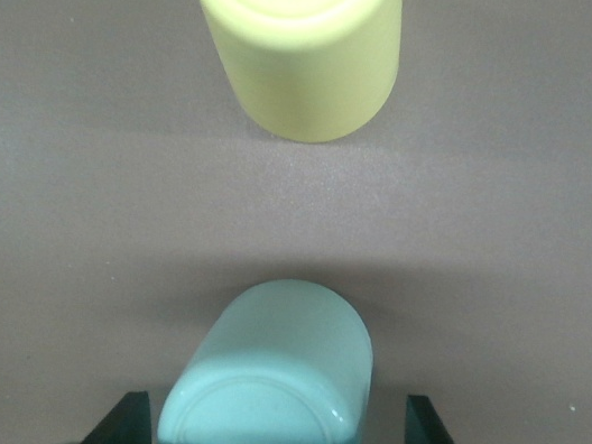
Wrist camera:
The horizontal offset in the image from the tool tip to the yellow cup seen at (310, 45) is 1.0 cm right.
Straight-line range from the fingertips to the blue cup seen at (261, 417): 5.1 cm.
